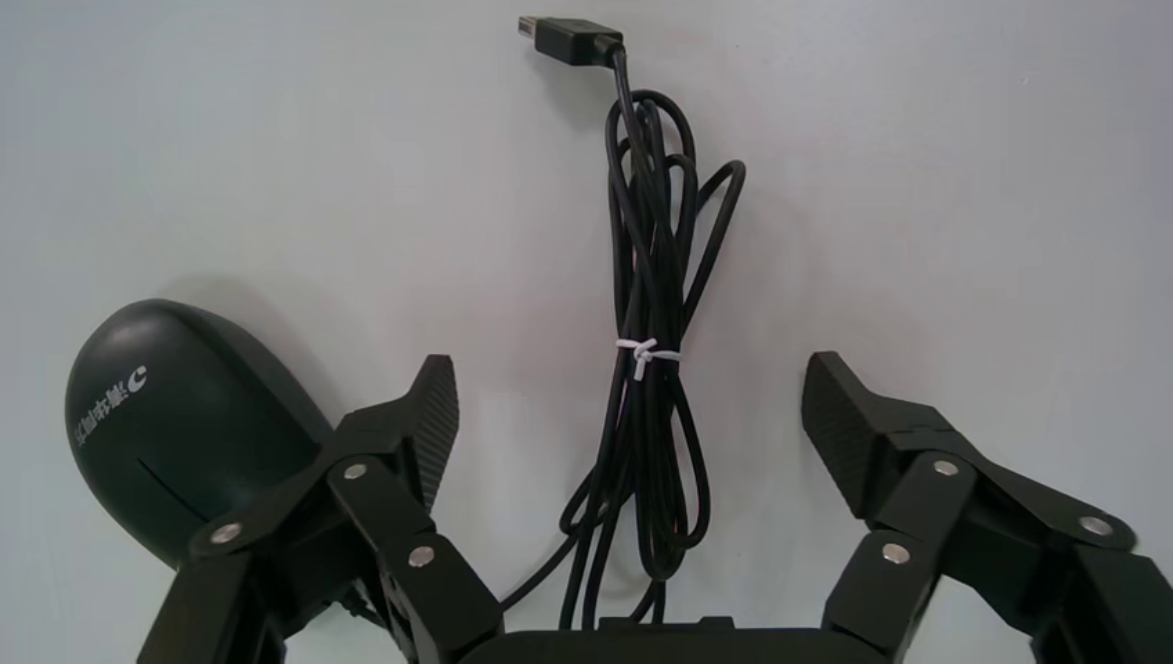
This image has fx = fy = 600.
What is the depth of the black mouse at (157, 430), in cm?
17.4
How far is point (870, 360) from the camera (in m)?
0.16
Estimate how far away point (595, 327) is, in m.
0.17
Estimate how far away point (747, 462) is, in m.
0.17
